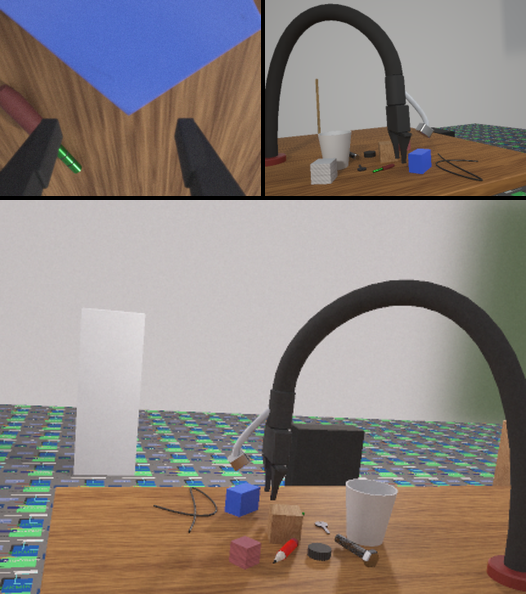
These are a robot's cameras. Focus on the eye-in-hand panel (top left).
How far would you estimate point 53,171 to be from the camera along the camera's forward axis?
5.93 inches

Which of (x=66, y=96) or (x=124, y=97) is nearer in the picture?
(x=124, y=97)

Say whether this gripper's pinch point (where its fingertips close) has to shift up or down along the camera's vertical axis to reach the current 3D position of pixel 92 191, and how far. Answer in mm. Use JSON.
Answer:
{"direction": "down", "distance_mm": 59}

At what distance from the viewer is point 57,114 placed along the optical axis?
0.118 metres

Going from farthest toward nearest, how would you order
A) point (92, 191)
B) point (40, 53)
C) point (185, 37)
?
point (92, 191), point (40, 53), point (185, 37)

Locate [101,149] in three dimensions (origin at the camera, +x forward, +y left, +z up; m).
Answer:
(0.137, 0.018, -0.032)

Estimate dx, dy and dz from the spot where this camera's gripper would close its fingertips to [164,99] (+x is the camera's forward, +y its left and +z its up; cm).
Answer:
(3.2, -2.2, 1.0)

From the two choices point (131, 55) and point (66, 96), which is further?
point (66, 96)

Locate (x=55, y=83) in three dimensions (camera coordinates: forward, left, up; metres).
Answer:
(0.106, 0.036, 0.007)

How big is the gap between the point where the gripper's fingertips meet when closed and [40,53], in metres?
0.048

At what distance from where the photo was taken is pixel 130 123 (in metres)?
0.124

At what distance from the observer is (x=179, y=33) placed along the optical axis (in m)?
0.044

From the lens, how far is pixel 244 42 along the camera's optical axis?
9.5 cm

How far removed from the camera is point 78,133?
128mm

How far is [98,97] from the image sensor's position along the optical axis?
4.40 inches

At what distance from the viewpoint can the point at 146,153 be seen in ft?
0.459

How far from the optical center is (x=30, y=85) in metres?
0.106

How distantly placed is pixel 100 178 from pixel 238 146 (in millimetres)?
94

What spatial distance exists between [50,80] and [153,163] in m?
0.085

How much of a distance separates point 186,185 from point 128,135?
65 millimetres

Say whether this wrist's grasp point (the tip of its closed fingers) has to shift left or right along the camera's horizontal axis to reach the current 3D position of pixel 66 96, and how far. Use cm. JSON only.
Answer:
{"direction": "left", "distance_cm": 2.8}

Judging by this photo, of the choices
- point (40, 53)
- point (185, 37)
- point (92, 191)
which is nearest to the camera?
point (185, 37)

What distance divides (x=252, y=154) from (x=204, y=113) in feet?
0.172

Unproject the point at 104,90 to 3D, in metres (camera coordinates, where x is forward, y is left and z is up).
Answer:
(0.052, 0.006, 0.002)

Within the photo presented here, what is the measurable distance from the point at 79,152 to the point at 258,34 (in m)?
0.114

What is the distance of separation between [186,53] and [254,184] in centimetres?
16.1
